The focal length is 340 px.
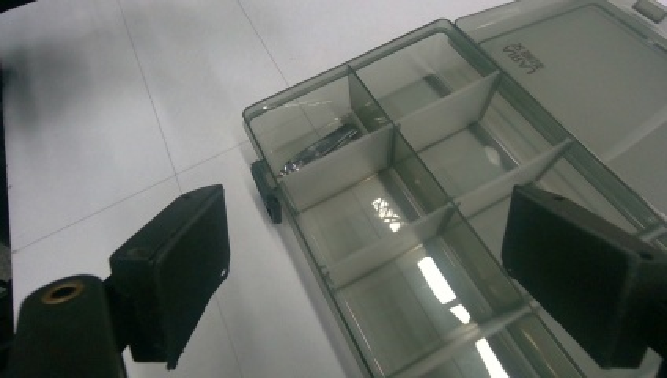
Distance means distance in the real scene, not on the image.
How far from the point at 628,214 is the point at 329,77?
154 mm

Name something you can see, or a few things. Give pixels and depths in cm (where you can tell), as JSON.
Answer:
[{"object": "black latch", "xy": [268, 189], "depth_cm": 16.9}, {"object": "smoky clear compartment box", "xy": [409, 213]}, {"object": "white tabletop", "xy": [117, 101], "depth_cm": 25.4}]

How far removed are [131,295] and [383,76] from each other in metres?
0.18

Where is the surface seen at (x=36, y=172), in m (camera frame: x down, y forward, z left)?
(-0.011, 0.233, 0.203)

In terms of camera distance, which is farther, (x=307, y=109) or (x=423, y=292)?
(x=307, y=109)

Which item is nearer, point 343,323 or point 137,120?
point 343,323

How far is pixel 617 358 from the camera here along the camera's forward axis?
0.07 meters

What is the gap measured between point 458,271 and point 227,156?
0.504 ft

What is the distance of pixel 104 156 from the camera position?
0.23 m

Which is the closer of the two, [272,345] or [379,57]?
[272,345]

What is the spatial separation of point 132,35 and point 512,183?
307mm

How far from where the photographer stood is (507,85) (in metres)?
0.18

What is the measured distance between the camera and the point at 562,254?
0.08 metres

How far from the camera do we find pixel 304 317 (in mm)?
173

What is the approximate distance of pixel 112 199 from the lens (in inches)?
8.54

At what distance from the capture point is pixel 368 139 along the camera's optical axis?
0.17 metres

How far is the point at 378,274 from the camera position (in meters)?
0.18

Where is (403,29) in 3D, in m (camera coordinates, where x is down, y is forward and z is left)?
(-0.119, 0.254, -0.053)
